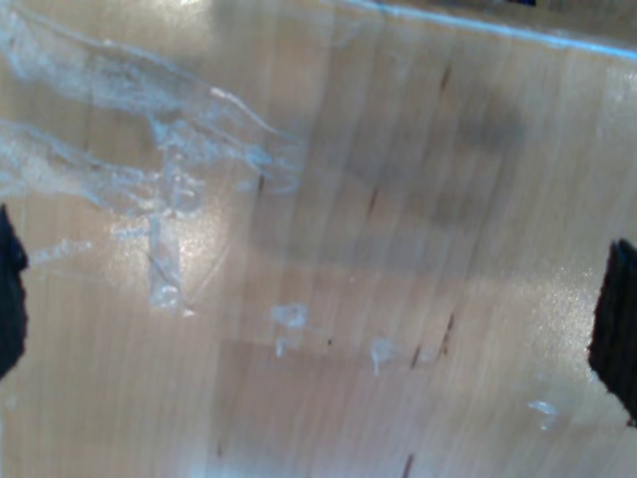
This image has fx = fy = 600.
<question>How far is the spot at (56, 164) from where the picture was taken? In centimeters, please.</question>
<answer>10.3 centimeters</answer>
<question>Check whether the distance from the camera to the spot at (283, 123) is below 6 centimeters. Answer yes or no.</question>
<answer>No</answer>
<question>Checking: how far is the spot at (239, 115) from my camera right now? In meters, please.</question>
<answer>0.098 meters</answer>
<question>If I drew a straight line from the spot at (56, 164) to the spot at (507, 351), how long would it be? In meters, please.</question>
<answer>0.088 meters</answer>
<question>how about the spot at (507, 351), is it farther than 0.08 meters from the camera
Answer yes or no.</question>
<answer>Yes</answer>
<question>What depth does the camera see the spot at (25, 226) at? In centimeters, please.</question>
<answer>10.9 centimeters</answer>
